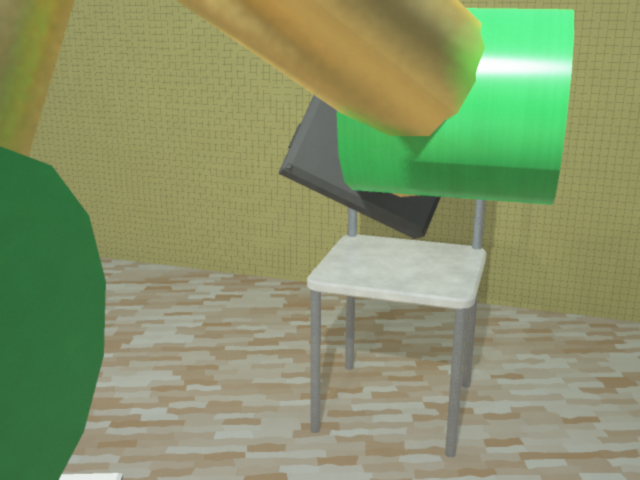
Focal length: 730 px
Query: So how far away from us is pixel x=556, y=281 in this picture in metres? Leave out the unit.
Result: 2.81
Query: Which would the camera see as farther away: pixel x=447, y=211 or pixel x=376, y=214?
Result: pixel x=447, y=211
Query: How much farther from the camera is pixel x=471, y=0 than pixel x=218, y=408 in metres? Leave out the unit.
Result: 0.41
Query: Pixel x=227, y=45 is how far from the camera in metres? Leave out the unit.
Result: 2.90
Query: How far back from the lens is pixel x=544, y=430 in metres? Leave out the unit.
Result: 2.08
